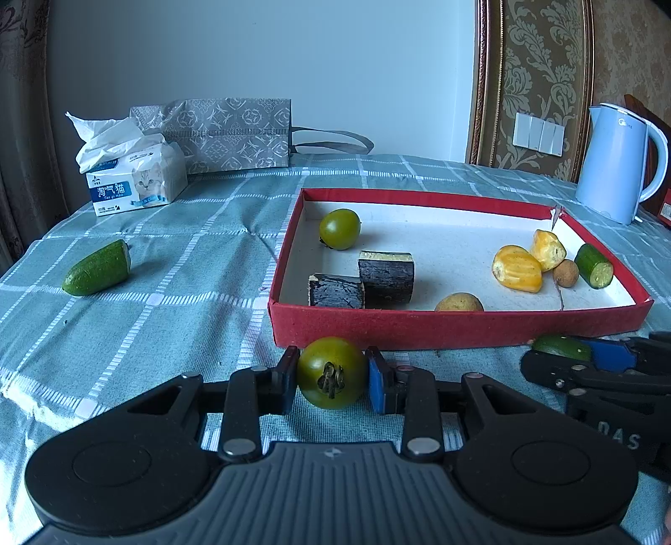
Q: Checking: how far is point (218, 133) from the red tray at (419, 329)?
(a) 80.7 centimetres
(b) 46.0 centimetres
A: (b) 46.0 centimetres
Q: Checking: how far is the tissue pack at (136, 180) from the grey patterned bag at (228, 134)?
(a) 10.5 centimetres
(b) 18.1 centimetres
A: (b) 18.1 centimetres
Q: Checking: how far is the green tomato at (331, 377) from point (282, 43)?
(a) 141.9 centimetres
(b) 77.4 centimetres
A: (b) 77.4 centimetres
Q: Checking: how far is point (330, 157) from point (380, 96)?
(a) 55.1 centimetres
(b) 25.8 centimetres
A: (b) 25.8 centimetres
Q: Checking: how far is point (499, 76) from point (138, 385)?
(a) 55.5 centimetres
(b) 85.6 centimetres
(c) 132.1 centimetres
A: (b) 85.6 centimetres
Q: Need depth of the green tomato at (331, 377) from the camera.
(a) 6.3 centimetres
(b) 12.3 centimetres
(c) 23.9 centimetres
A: (b) 12.3 centimetres
